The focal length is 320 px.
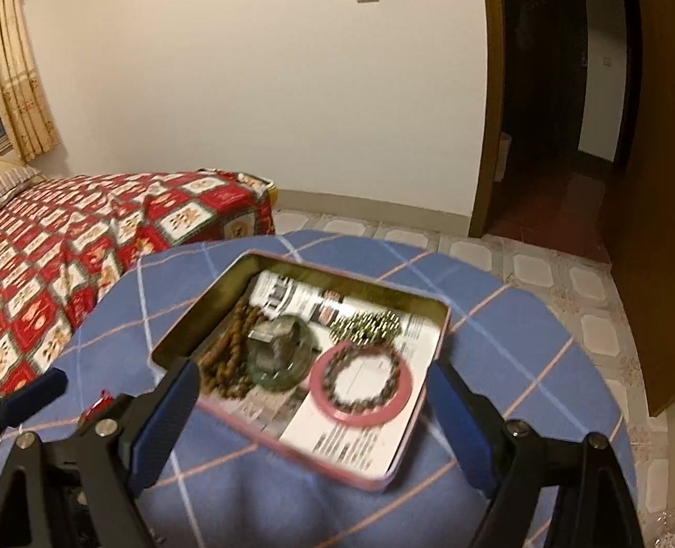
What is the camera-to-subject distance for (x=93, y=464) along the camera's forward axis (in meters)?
0.048

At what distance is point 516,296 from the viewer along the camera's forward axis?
0.914ft

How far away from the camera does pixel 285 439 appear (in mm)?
202

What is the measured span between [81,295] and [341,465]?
392mm

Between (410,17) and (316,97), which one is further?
(316,97)

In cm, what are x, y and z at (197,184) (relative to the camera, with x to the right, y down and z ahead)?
(-27.6, -18.1, 57.5)

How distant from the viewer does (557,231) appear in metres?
1.376

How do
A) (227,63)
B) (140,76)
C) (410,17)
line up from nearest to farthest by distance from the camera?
(410,17) → (227,63) → (140,76)

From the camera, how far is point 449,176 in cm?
123.9

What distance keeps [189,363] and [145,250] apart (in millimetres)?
386

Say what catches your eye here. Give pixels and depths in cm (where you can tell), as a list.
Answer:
- round table (500, 338): 24.7 cm
- pink tin box (360, 472)
- metal bead chain (368, 324)
- dark doorway (546, 78): 178.4 cm

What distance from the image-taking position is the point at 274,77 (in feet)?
3.844

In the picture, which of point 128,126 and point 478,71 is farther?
point 128,126

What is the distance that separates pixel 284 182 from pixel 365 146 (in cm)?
47.2

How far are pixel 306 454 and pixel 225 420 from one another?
0.211 feet

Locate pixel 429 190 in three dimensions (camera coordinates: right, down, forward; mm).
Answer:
(406, -361, 1313)

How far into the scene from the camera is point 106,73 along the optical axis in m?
1.332

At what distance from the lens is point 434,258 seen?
1.083ft
